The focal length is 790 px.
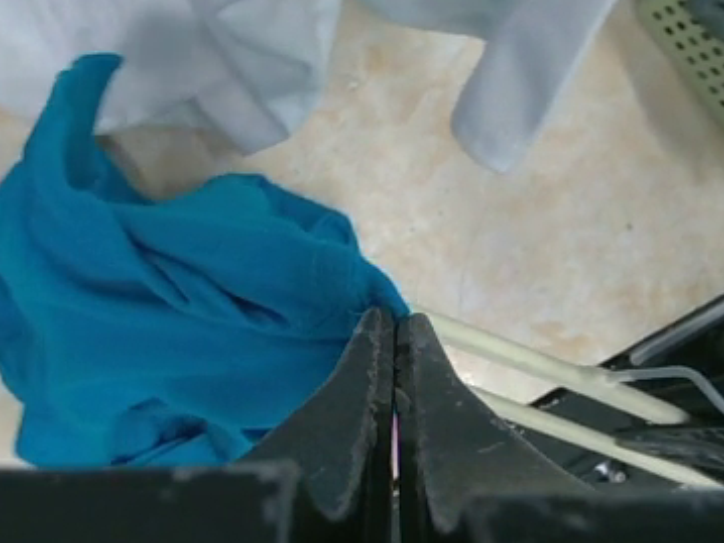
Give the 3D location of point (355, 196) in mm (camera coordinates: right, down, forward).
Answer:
(-4, -53, 552)

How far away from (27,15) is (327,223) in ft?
0.72

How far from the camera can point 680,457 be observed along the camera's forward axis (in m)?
0.29

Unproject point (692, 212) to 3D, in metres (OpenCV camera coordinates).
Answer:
(0.270, -0.048, 0.630)

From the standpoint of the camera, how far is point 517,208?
23.10 inches

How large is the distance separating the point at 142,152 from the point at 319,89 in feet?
0.46

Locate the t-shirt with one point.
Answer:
(144, 323)

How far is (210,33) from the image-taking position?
1.451ft

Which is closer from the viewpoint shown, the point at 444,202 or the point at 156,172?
the point at 156,172

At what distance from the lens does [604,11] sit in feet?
0.68

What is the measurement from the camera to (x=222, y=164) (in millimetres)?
527

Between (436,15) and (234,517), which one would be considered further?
(436,15)

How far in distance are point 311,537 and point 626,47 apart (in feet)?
2.09

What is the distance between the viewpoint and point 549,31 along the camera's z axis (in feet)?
0.74

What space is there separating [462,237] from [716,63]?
23.7cm

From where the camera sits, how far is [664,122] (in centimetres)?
62.2

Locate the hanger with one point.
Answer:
(547, 362)

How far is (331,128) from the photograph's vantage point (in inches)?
21.54

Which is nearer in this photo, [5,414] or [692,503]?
[692,503]
